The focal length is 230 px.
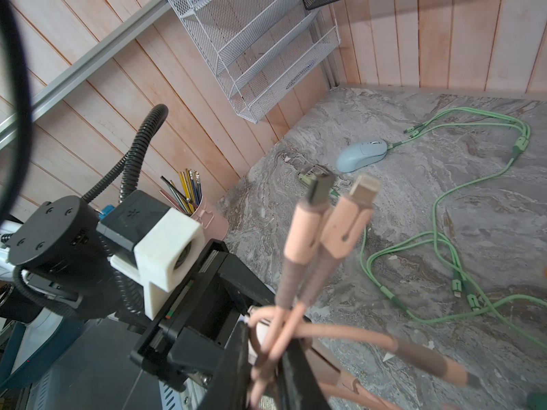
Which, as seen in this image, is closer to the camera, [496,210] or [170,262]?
[170,262]

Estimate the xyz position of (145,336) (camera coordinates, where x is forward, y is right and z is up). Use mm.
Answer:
(149, -84, -80)

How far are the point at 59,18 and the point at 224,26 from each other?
32.7 cm

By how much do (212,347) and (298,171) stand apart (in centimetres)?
51.5

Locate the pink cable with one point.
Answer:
(309,231)

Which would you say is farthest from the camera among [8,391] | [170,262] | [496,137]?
[8,391]

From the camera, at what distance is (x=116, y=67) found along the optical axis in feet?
1.648

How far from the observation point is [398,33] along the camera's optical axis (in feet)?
1.867

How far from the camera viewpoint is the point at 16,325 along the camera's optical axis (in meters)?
0.702

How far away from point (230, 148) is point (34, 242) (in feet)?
1.947

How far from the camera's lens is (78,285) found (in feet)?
0.563

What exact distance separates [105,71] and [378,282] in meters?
0.682

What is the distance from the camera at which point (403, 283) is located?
0.353 meters

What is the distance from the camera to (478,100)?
0.476 m

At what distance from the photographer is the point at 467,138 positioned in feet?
1.443

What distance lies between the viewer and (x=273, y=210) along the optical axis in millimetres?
577

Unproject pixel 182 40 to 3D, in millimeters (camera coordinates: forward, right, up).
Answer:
(543, -221, 371)

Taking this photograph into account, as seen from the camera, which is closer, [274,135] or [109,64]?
[109,64]
